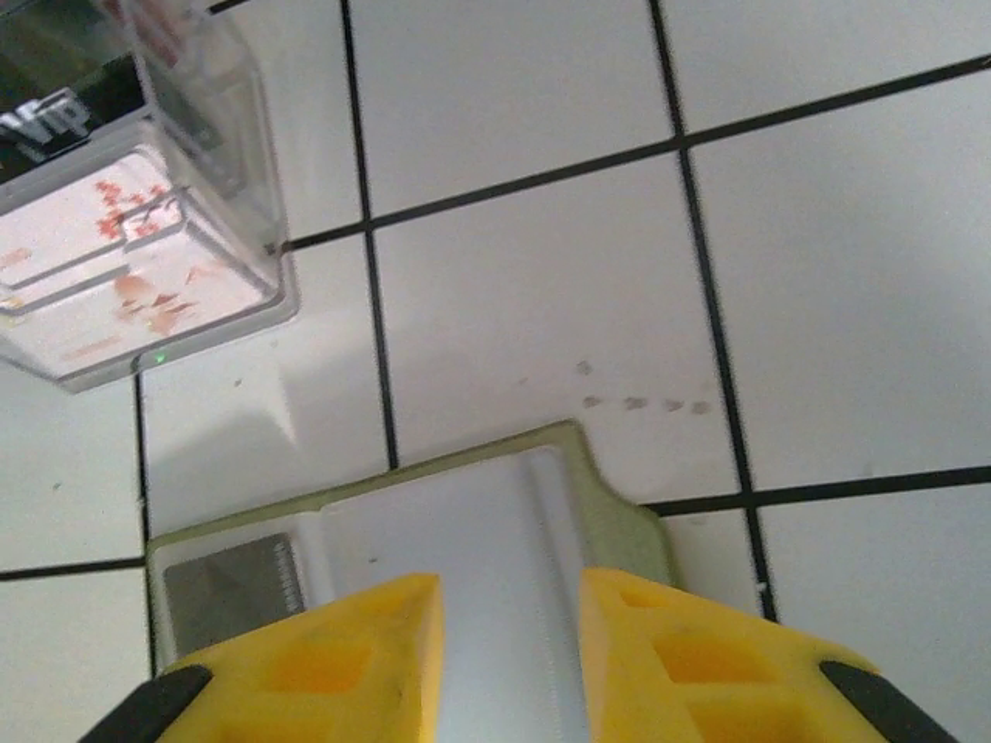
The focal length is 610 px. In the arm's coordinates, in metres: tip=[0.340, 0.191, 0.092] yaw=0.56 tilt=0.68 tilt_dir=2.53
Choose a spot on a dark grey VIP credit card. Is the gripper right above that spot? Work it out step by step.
Dark grey VIP credit card: at (239, 588)
Going straight down, the gripper lands at: (594, 544)
Gap right in the image ≈ -0.111 m
Gap up in the image ≈ -0.014 m
Image right, in the arm's axes = (cos(yaw), sin(yaw)) = (cos(0.56), sin(0.56)) = (0.847, 0.531)
Image up, in the arm's axes = (-sin(yaw), cos(yaw)) = (-0.531, 0.847)
Move = gap right × image right + gap up × image up = -0.111 × (0.847, 0.531) + (-0.014) × (-0.531, 0.847) = (-0.087, -0.071) m
Goal = tip + move = (0.340, 0.191) + (-0.087, -0.071) = (0.253, 0.120) m
Distance to move = √((-0.087)² + (-0.071)²) = 0.112 m
Lined up (within 0.02 m)? 0.112 ≥ 0.02, so no
